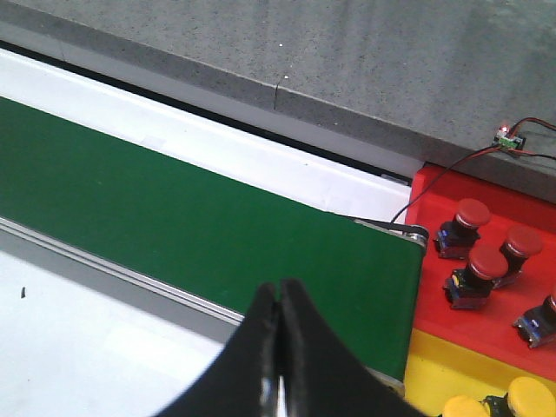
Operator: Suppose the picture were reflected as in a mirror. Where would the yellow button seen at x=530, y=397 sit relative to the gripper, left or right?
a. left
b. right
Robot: a
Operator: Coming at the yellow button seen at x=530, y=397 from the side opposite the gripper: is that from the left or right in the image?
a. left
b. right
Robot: b
